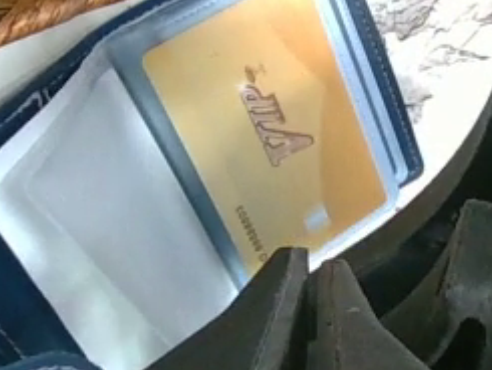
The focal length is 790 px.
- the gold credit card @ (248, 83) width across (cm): 5.3
